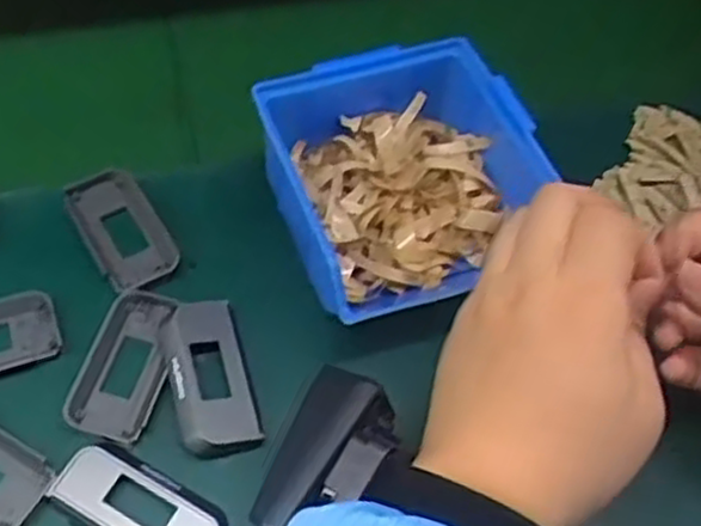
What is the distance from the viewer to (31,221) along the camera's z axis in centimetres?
45.8

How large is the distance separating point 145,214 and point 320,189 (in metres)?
0.094

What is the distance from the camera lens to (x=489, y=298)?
1.120ft

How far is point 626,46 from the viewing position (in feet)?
2.007

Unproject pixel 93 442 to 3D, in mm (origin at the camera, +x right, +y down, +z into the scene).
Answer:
(-115, 81, 392)

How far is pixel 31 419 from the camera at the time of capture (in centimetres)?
39.6

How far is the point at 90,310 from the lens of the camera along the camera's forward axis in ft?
1.406

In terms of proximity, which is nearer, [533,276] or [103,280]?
[533,276]

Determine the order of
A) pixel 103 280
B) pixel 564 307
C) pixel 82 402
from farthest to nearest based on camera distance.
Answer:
1. pixel 103 280
2. pixel 82 402
3. pixel 564 307

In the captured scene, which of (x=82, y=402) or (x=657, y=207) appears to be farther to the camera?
(x=657, y=207)

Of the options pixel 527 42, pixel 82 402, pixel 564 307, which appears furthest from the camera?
pixel 527 42

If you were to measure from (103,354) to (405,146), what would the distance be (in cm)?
18.5

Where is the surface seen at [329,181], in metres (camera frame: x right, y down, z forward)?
(-0.011, -0.043, 0.462)

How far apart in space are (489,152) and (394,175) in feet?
0.168

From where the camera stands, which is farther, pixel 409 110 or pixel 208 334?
pixel 409 110

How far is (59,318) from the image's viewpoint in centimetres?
42.6

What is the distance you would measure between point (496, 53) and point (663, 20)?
0.117 meters

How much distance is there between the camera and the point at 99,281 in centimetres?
43.8

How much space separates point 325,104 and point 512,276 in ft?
0.576

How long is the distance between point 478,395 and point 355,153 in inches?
7.30

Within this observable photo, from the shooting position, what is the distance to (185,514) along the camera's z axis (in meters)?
0.375

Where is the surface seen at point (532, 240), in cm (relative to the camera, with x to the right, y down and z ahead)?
(7.0, -0.9, 34.2)

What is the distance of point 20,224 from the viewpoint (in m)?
0.457
